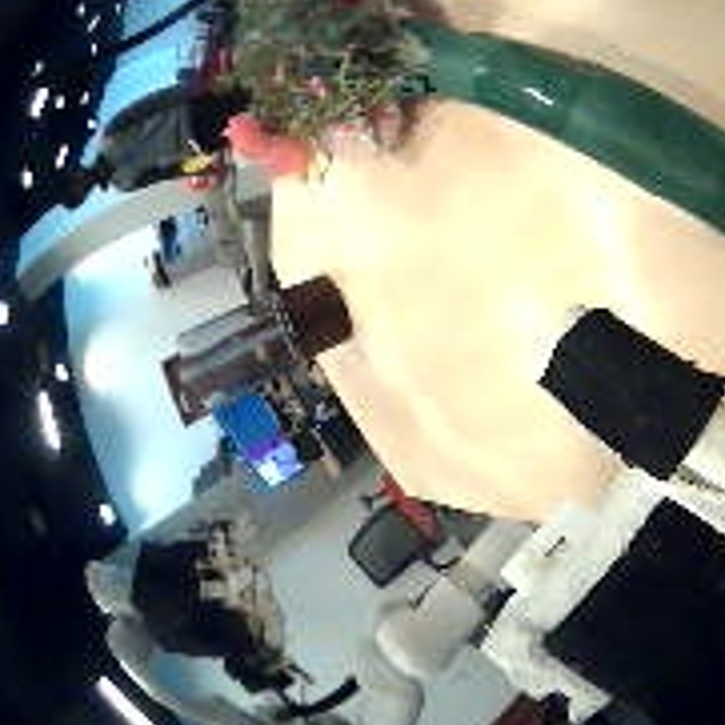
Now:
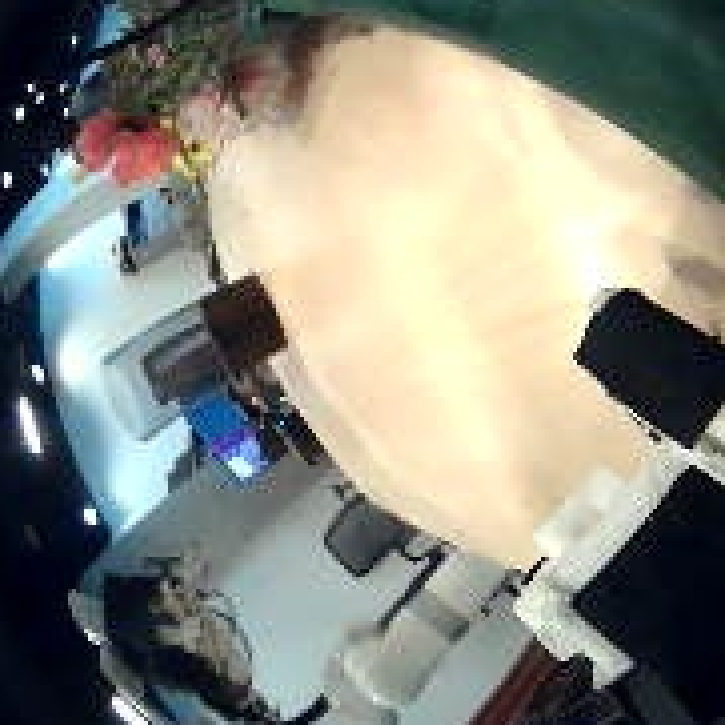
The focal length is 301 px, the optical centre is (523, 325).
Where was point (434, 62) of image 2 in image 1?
[511, 128]
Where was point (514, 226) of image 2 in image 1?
[558, 218]
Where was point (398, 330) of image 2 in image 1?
[474, 296]
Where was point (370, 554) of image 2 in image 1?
[392, 566]
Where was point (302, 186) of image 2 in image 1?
[399, 198]
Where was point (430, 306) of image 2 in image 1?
[502, 273]
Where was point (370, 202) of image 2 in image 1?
[463, 208]
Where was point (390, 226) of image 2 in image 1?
[477, 223]
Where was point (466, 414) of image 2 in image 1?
[521, 353]
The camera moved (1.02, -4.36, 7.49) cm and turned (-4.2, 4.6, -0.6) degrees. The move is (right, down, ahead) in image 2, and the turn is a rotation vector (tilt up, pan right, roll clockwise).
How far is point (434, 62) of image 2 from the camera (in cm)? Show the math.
Same point in image 1: (511, 128)
Lens distortion: too large to triangulate
Depth by eye ≈ 7.6 cm
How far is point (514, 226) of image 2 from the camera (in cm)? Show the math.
Same point in image 1: (558, 218)
Lens distortion: small
Without the rotation = (558, 218) rotated by (4.2, -4.6, 0.6) degrees = (536, 193)
Parallax in y = 193 − 226 = -33 px
Pixels from centre = 193 − 325 = -132 px
Depth = (focal length × move down − pixels from centre × move ahead) / parallax = (301 × (-4.36) − (-132) × 7.49) / (-33) = (-1312.36 − (-988.68)) / (-33) = -323.68 / (-33) = 9.8 cm
